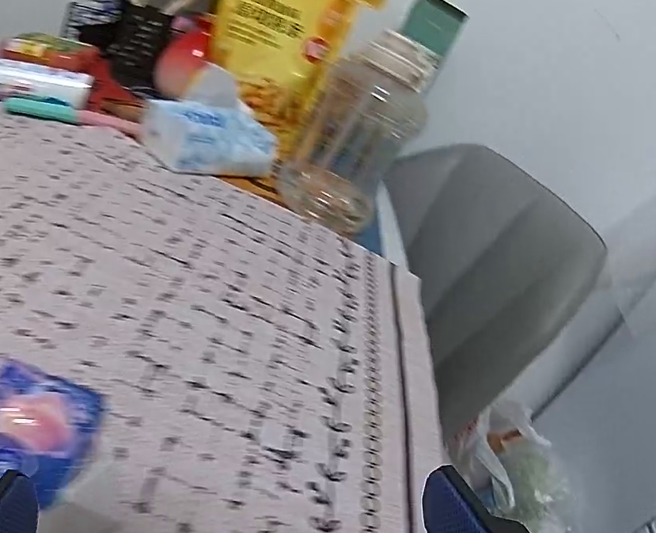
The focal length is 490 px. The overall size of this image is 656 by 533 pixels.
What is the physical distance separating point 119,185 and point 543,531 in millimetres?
982

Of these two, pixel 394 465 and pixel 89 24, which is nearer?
pixel 394 465

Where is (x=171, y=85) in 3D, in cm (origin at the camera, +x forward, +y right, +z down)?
(65.8, -21.7, -27.4)

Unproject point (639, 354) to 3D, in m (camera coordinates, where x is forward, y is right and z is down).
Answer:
(0.971, 0.753, 0.169)

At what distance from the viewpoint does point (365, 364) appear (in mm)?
365

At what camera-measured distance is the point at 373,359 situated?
37.8cm

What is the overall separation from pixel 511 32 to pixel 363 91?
1.886ft

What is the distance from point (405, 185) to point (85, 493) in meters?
0.84

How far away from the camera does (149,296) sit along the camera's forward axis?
301 millimetres

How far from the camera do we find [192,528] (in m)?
0.19

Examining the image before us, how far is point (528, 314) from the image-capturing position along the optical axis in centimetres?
67.5

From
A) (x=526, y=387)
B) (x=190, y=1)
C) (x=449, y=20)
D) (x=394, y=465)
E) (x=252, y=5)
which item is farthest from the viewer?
(x=526, y=387)

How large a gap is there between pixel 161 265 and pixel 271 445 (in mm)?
157

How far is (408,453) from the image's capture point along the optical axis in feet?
1.01

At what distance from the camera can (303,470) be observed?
9.83 inches

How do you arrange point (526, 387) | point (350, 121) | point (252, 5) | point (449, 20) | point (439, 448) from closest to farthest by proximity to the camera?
point (439, 448)
point (350, 121)
point (252, 5)
point (449, 20)
point (526, 387)

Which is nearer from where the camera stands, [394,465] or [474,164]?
[394,465]

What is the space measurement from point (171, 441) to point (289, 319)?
0.510 feet

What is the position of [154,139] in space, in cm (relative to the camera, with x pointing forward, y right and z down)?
(48.1, -17.7, -13.9)

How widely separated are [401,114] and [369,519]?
40.0cm

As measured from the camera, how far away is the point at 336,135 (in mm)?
512

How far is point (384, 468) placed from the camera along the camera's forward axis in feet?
0.93

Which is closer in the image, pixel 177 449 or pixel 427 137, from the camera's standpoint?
pixel 177 449
